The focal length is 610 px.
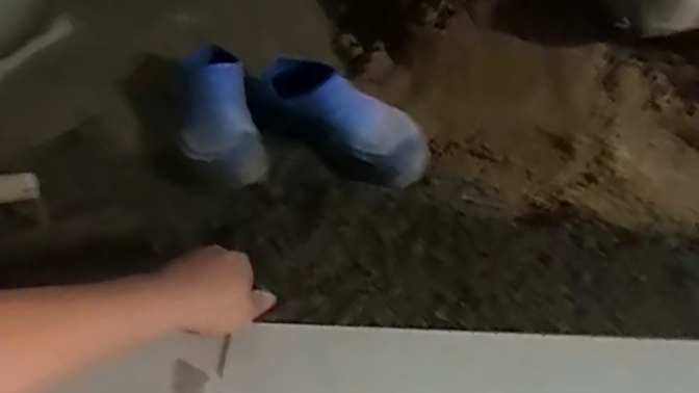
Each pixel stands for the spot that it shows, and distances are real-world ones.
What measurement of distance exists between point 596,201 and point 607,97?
13.7 centimetres

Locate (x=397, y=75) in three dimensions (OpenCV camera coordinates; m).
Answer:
(0.075, -0.188, 0.953)

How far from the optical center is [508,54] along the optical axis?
33.53 inches

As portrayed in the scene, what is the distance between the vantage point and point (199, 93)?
2.695ft

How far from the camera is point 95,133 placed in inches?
36.31

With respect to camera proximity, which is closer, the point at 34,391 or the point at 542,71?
the point at 34,391

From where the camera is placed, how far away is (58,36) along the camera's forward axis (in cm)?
111.7

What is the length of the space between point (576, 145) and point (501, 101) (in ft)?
0.383

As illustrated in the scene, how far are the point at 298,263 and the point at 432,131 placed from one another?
34.3 cm

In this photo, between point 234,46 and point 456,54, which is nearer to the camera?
point 456,54

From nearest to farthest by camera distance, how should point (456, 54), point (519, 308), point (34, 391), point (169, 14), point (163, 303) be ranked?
point (34, 391) < point (163, 303) < point (519, 308) < point (456, 54) < point (169, 14)

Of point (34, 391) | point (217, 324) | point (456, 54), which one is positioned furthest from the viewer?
point (456, 54)

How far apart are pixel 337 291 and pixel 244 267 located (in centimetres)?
11.3

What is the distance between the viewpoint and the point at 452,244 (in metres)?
0.666

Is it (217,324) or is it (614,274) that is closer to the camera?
(217,324)

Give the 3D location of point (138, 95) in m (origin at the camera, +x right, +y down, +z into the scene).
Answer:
(-0.329, -0.158, 0.959)

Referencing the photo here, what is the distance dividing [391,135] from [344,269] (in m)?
0.223

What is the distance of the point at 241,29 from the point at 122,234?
0.893m

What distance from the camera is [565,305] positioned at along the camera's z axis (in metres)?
0.626

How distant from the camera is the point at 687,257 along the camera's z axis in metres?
0.659

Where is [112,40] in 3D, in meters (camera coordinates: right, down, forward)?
(-0.490, -0.324, 1.272)

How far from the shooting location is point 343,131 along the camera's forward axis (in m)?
0.788

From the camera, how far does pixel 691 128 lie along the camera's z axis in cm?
78.2
